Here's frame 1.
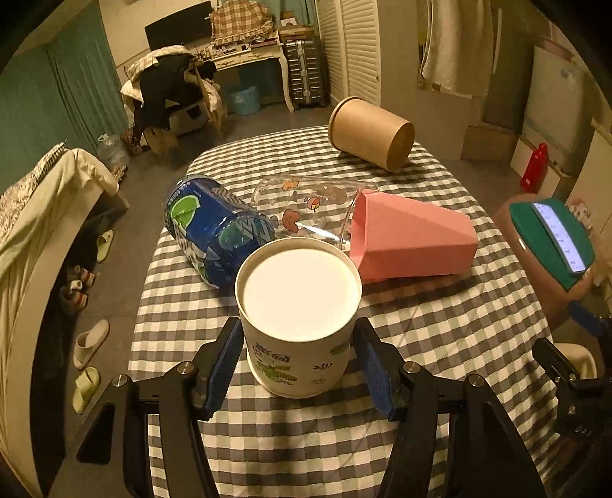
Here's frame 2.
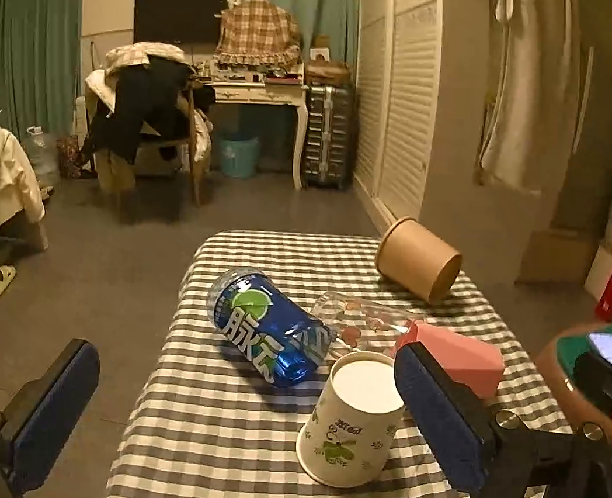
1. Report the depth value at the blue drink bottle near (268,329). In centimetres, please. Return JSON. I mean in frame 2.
{"value_cm": 27.8}
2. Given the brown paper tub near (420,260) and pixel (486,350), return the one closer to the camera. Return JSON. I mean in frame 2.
{"value": "pixel (486,350)"}
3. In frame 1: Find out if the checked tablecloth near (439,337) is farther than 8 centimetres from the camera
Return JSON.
{"value": true}
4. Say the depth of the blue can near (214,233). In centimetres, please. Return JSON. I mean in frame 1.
{"value_cm": 15.2}
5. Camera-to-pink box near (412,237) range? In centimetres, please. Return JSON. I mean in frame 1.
{"value_cm": 14.0}
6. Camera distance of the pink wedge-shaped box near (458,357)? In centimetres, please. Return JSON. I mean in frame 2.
{"value_cm": 27.3}
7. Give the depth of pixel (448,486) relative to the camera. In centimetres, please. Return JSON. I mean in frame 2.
{"value_cm": 21.5}
